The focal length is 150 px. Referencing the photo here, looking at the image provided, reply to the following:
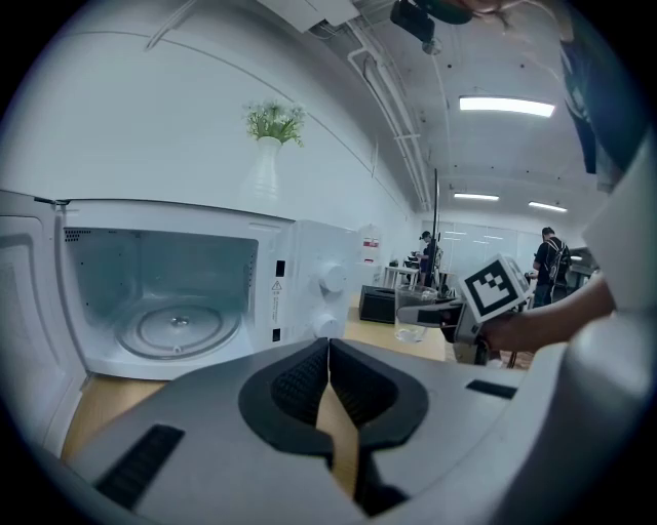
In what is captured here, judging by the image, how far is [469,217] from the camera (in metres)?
3.467

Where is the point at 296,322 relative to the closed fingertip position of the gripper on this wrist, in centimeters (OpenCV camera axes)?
(-5.0, 2.8, 9.1)

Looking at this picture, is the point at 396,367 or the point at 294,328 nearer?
the point at 396,367

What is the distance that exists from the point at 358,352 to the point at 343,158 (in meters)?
1.916

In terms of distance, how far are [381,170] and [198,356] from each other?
2982 mm

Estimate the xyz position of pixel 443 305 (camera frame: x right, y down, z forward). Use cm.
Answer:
(16.7, 6.1, 18.8)

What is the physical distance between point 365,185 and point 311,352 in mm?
2306

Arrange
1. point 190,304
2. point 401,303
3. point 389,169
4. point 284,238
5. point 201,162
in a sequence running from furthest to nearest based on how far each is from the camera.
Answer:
point 389,169 > point 201,162 > point 190,304 > point 401,303 > point 284,238

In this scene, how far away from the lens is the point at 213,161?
0.641m

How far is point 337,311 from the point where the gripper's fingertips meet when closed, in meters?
0.127

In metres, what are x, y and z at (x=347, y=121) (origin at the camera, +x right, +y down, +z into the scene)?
(0.244, -1.721, 1.487)

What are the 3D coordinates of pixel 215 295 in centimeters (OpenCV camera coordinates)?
(-31.1, 9.1, 37.2)

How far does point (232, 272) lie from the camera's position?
395mm

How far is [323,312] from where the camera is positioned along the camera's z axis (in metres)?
0.220

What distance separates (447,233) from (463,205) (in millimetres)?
1024

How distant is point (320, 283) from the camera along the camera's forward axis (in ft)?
0.672

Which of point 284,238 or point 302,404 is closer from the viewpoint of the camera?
point 302,404

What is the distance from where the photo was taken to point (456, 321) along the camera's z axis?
171 mm

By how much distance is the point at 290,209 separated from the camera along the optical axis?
113.1 centimetres

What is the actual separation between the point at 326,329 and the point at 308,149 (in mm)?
1449

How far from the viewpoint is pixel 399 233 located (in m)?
3.583

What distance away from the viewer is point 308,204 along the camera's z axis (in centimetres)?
127.0

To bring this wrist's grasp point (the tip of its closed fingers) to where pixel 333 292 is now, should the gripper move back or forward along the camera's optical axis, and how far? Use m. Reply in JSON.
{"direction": "forward", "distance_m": 0.114}

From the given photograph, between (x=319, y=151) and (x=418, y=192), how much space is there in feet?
11.494

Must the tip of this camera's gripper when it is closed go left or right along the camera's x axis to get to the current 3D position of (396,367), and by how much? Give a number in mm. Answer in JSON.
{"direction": "right", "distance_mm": 27}

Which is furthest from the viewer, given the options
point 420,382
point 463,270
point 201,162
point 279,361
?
point 463,270
